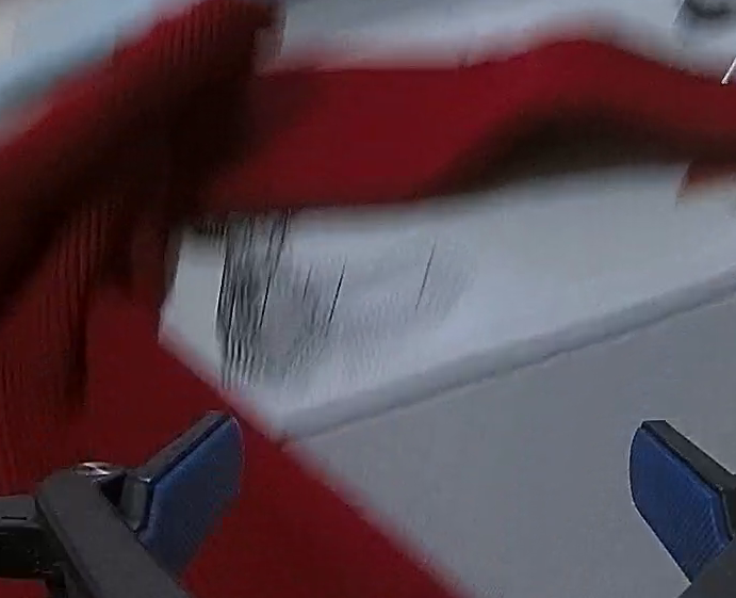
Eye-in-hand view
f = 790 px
sensor-to-pixel 393,80 distance:
0.467 metres
pixel 651,223 distance to camera:
0.367 metres
camera range to pixel 442,550:
0.283 metres
